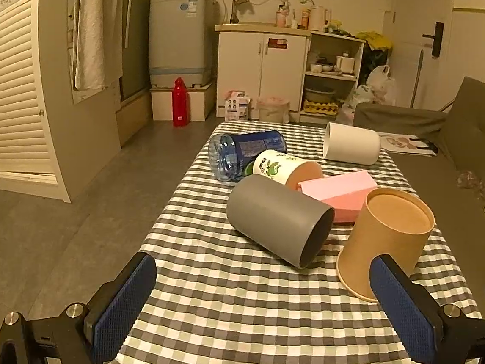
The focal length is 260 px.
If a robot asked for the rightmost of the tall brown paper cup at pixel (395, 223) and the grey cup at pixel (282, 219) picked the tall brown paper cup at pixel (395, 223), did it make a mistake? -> no
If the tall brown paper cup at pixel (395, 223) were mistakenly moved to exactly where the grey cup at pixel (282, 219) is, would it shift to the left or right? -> left
